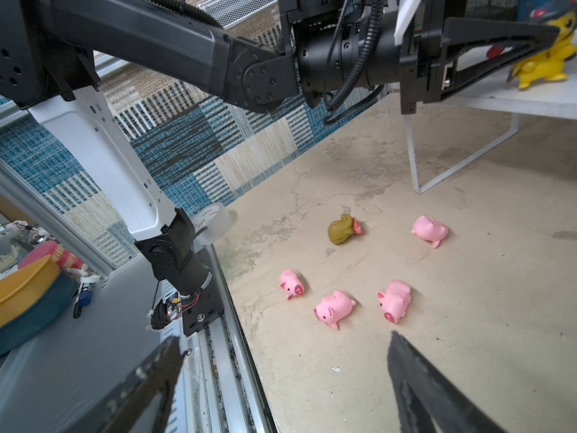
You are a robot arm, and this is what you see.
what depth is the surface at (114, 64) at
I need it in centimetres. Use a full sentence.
The estimated depth of the surface at (114, 64) from the camera is 52.6 centimetres.
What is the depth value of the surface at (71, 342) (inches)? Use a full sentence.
The camera is separated from the surface at (71, 342) by 20.0 inches.
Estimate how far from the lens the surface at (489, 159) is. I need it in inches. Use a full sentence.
From where the picture was taken, the surface at (489, 159) is about 16.0 inches away.
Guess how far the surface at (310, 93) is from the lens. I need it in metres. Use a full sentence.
The z-distance from the camera to the surface at (310, 93) is 0.280 metres.
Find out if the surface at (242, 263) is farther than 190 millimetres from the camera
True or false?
True.
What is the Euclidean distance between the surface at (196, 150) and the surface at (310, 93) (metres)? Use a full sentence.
The direct distance between the surface at (196, 150) and the surface at (310, 93) works out to 0.501 metres.
